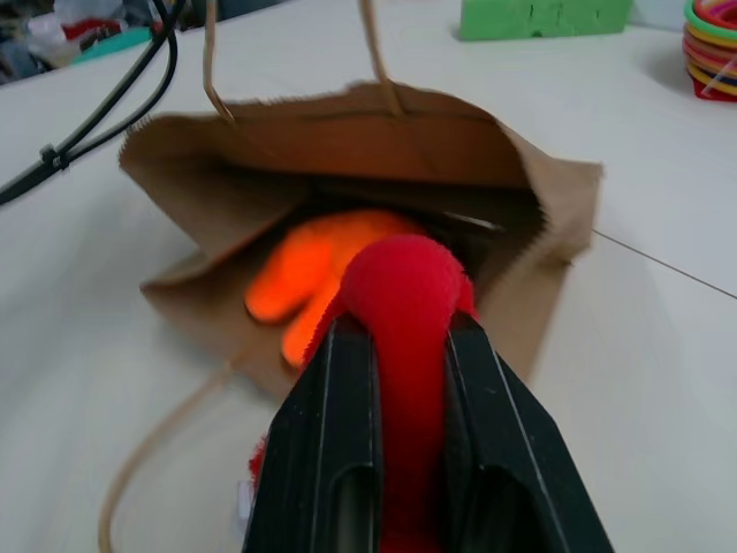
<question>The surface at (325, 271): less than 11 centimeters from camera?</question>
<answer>No.</answer>
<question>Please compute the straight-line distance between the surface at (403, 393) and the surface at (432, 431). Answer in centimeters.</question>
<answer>0.7 centimeters.</answer>
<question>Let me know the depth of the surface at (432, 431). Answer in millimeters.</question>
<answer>68 millimeters.</answer>
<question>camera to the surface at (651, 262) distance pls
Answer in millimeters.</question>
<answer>265 millimeters.</answer>
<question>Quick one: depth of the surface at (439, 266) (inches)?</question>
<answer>3.2 inches.</answer>
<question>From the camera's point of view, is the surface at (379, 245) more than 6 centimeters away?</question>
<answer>Yes.</answer>
